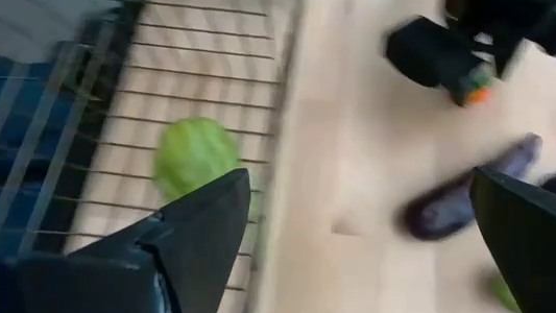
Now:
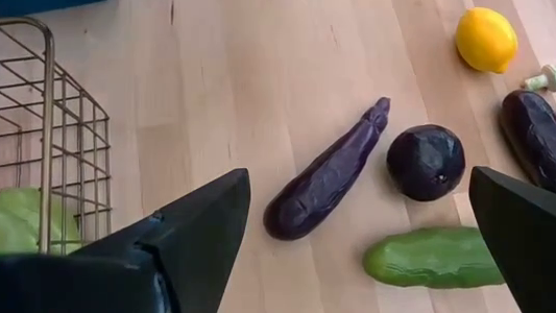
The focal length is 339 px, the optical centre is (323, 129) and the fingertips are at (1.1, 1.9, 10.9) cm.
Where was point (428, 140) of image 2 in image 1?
out of view
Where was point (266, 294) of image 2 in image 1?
[385, 279]
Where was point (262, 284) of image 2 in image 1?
[383, 268]
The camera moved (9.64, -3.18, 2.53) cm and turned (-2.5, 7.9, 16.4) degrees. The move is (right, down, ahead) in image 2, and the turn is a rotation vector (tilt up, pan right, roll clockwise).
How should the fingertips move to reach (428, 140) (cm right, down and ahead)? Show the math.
Match in image 1: out of view, so can't triangulate
Depth by eye ≈ 28.4 cm
Right of the camera = (x − centre x) × depth / focal length = (428 − 323) × 28.4 / 339 = 8.8 cm
Down from the camera = (y − centre y) × depth / focal length = (140 − 129) × 28.4 / 339 = 0.9 cm
From the fingertips = (right, down, depth) − fingertips = (8.8, 0.9, 28.4) − (1.1, 1.9, 10.9) = (7.7, -1.0, 17.5) cm
Between the fingers? no
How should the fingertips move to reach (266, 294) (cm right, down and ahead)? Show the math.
Match in image 1: (385, 279)
Lens distortion: small
Without the rotation = (385, 279) rotated by (2.5, -7.9, -16.4) degrees = (374, 243)
Shift in x = 374 − 266 = 108 px
Pixels from centre = 374 − 323 = 51 px
Depth = (focal length × move right − pixels from centre × move ahead) / shift = (339 × 9.64 − 51 × 2.53) / 108 = (3267.96 − 129.03) / 108 = 3138.93 / 108 = 29.1 cm
Right of the camera = (x − centre x) × depth / focal length = (266 − 323) × 29.1 / 339 = -4.9 cm
Down from the camera = (y − centre y) × depth / focal length = (294 − 129) × 29.1 / 339 = 14.2 cm
From the fingertips = (right, down, depth) − fingertips = (-4.9, 14.2, 29.1) − (1.1, 1.9, 10.9) = (-6.0, 12.3, 18.2) cm
Between the fingers? no
